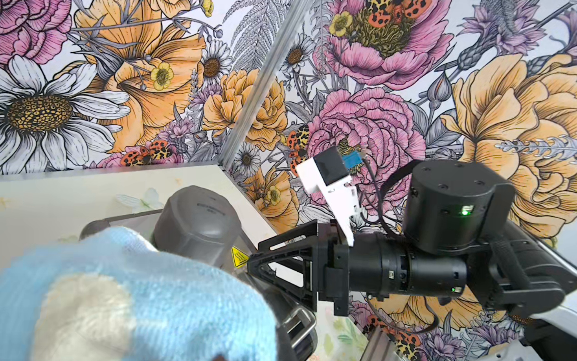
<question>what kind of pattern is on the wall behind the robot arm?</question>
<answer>it's covered in big flowers and leaves, with some butterflies too.</answer>
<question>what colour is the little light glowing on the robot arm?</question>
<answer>green</answer>
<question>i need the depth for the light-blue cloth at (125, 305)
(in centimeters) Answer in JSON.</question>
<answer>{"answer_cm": 7}</answer>
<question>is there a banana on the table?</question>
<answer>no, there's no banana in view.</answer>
